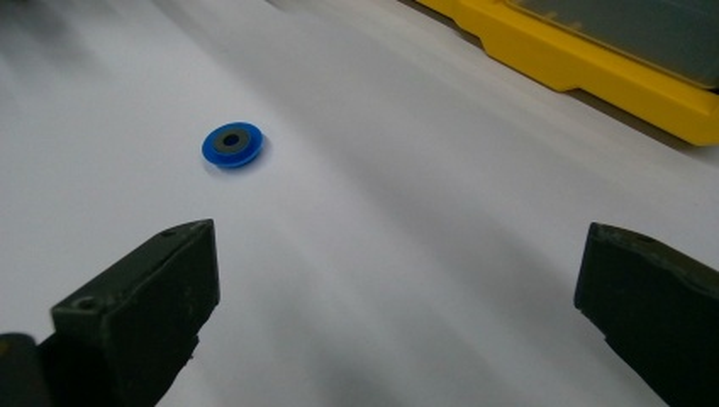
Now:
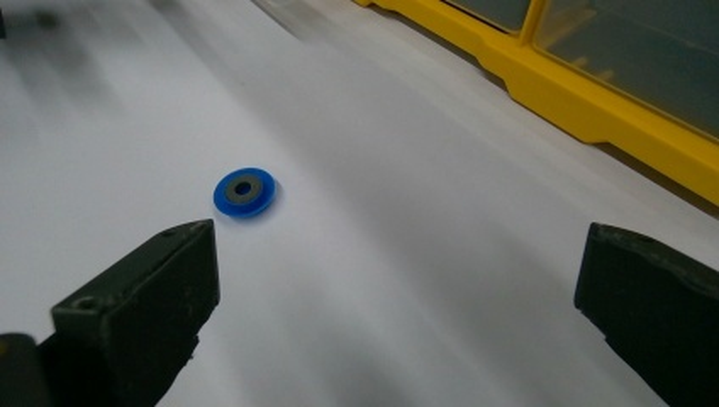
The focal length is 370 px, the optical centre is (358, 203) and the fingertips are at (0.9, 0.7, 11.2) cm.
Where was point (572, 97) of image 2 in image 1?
[545, 47]
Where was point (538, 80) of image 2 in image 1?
[512, 34]
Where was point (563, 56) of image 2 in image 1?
[535, 10]
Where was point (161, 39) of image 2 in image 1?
[141, 11]
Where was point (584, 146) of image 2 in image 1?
[557, 95]
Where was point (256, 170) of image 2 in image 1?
[244, 124]
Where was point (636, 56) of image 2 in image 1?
[603, 5]
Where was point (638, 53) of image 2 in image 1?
[604, 1]
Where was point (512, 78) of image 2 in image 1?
[487, 35]
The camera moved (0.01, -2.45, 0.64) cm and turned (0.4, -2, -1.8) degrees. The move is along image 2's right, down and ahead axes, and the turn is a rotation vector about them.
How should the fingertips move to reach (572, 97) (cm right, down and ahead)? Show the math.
Same point in image 1: (545, 47)
Lens distortion: small
Corrected for the turn = (545, 47) rotated by (-0.4, 2, 1.8) degrees = (566, 53)
Shift in y = 53 - 97 = -44 px
Pixels from centre = 53 - 203 = -150 px
Depth = (focal length × move down - pixels from centre × move ahead) / shift = (370 × (-2.45) - (-150) × 0.64) / (-44) = (-906.5 - (-96)) / (-44) = -810.5 / (-44) = 18.4 cm
Right of the camera = (x - centre x) × depth / focal length = (572 - 358) × 18.4 / 370 = 10.6 cm
Down from the camera = (y - centre y) × depth / focal length = (97 - 203) × 18.4 / 370 = -5.3 cm
Offset = (right, down, depth) - fingertips = (10.6, -5.3, 18.4) - (0.9, 0.7, 11.2) = (9.7, -6.0, 7.2) cm
Between the fingers? no
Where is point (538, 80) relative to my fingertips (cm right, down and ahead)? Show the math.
Same point in image 1: (512, 34)
Lens distortion: small
Corrected for the turn = (512, 34) rotated by (-0.4, 2, 1.8) degrees = (532, 40)
Shift in y = 40 - 80 = -40 px
Pixels from centre = 40 - 203 = -163 px
Depth = (focal length × move down - pixels from centre × move ahead) / shift = (370 × (-2.45) - (-163) × 0.64) / (-40) = (-906.5 - (-104.32)) / (-40) = -802.18 / (-40) = 20.1 cm
Right of the camera = (x - centre x) × depth / focal length = (538 - 358) × 20.1 / 370 = 9.8 cm
Down from the camera = (y - centre y) × depth / focal length = (80 - 203) × 20.1 / 370 = -6.7 cm
Offset = (right, down, depth) - fingertips = (9.8, -6.7, 20.1) - (0.9, 0.7, 11.2) = (8.9, -7.4, 8.9) cm
Between the fingers? no
